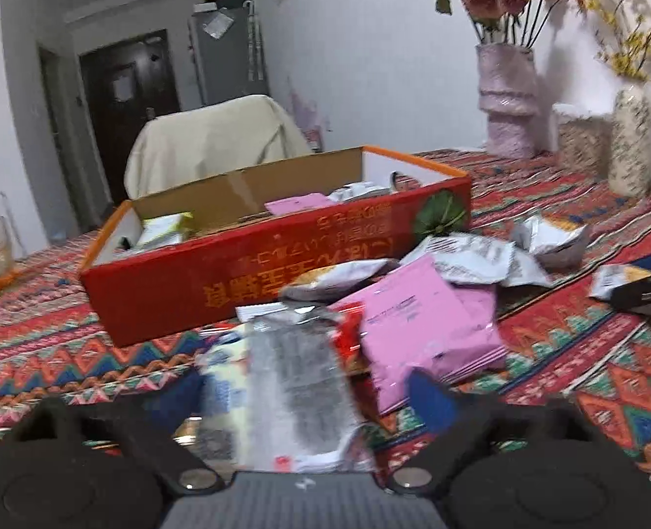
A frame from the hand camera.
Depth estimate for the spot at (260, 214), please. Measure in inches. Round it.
The spot at (260, 214) sits about 18 inches away.
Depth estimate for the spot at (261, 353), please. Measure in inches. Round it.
The spot at (261, 353) sits about 6 inches away.
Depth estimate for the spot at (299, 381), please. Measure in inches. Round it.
The spot at (299, 381) sits about 5 inches away.
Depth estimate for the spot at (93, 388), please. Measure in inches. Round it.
The spot at (93, 388) sits about 8 inches away.
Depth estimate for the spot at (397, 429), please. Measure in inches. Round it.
The spot at (397, 429) sits about 6 inches away.
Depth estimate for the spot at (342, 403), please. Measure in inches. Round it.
The spot at (342, 403) sits about 5 inches away.
